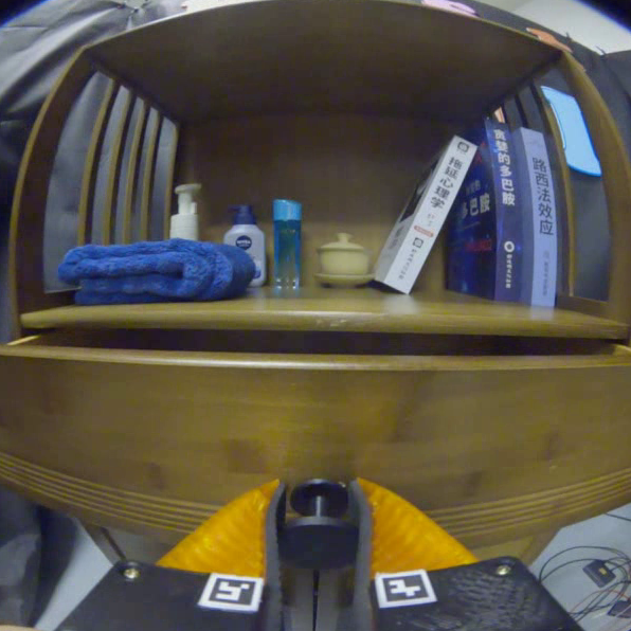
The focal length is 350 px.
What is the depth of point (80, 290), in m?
0.268
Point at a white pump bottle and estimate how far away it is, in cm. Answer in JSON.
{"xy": [185, 213], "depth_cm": 44.1}
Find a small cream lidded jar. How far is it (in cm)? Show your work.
Position in the image: (343, 259)
Edges: (317, 260), (371, 260)
Apparent size = 371 - 317 = 54 px
Actual size ≈ 7.0 cm
Distance from the camera = focal length * actual size / apparent size = 350 * 7.0 / 54 = 45.4 cm
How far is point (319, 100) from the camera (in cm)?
40.7
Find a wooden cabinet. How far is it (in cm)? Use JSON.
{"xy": [324, 95], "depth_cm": 39.2}
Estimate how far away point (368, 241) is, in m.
0.522
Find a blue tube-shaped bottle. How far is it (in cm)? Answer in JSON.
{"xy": [286, 240], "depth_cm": 44.2}
